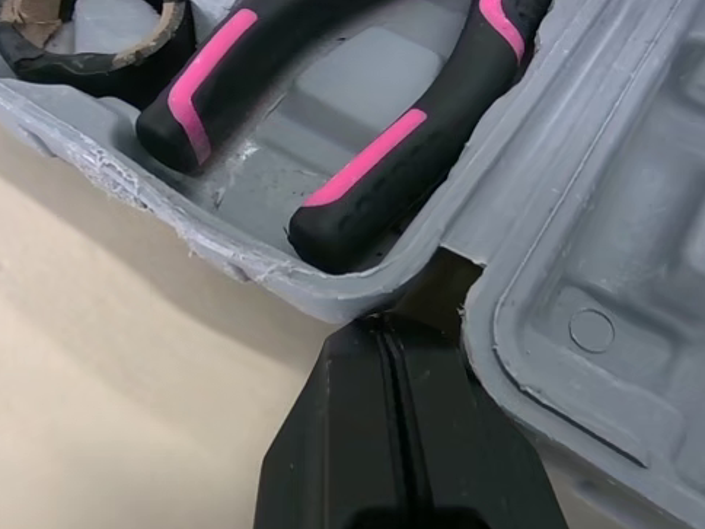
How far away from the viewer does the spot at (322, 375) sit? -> around 7.3 centimeters
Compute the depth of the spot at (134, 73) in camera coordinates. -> around 10.9 centimeters
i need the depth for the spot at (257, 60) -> around 11.1 centimeters
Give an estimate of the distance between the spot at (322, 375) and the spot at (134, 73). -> around 7.3 centimeters
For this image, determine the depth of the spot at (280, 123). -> around 11.6 centimeters
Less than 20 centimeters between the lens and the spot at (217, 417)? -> yes
